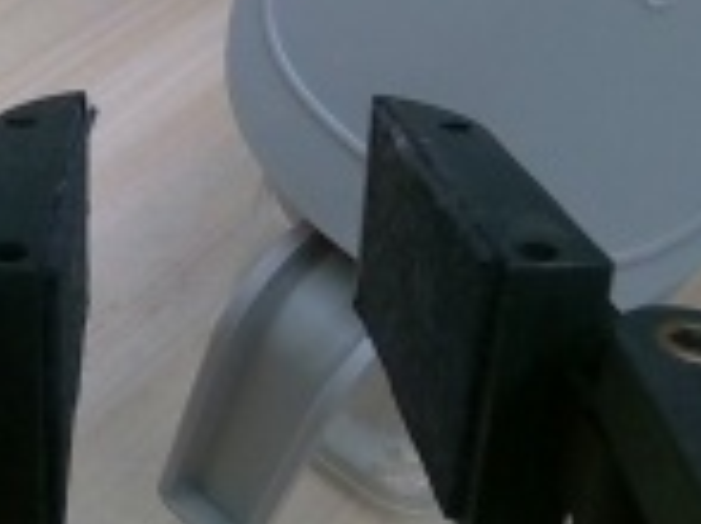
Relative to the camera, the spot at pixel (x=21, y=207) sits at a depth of 8.6 cm.
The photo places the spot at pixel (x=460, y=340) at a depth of 8.8 cm.
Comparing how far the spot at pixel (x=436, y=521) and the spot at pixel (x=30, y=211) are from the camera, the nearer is the spot at pixel (x=30, y=211).
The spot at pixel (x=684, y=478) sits 6.9 cm from the camera.
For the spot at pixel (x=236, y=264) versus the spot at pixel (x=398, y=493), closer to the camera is the spot at pixel (x=398, y=493).
